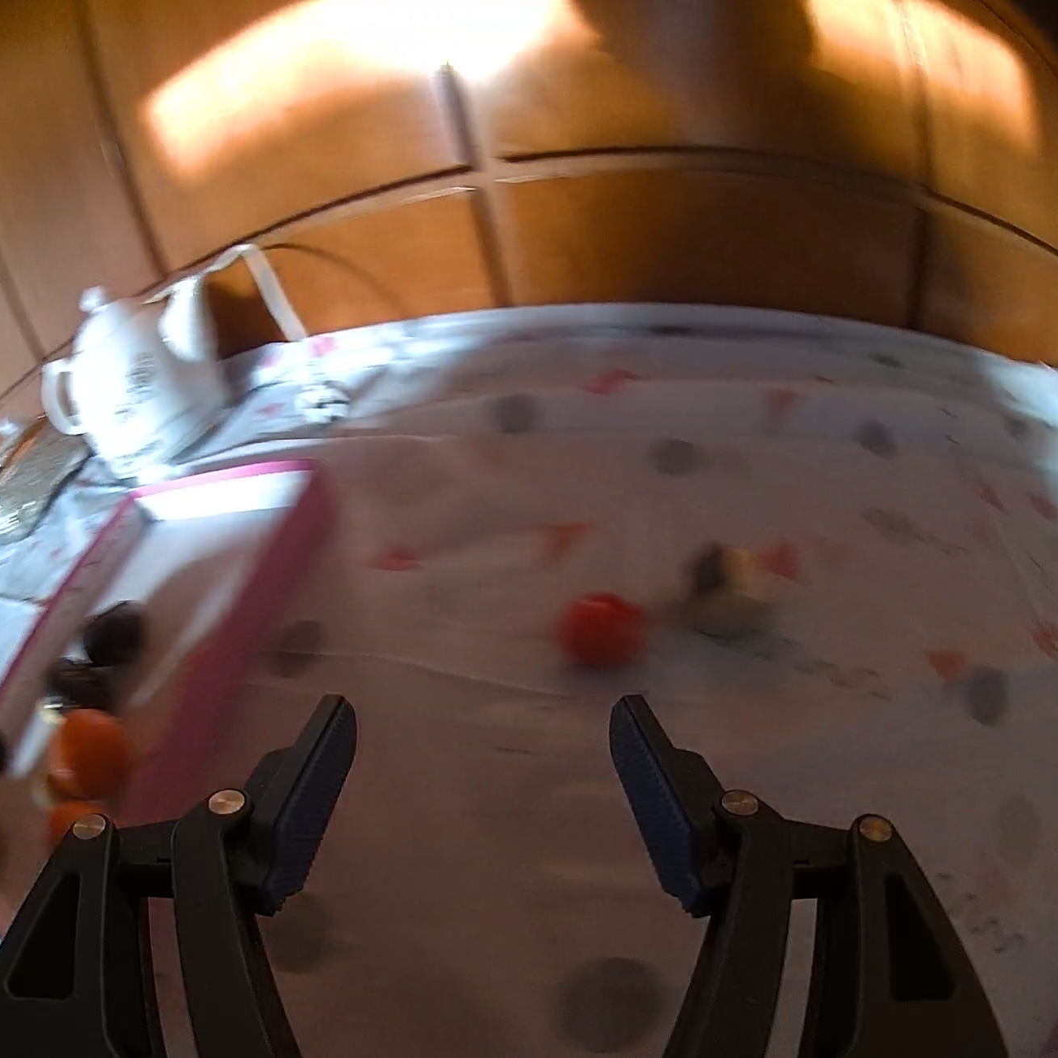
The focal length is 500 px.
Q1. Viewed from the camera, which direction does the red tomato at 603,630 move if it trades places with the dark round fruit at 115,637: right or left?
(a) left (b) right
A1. (a) left

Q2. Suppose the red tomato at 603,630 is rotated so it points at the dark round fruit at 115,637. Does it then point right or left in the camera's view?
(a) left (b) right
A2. (a) left

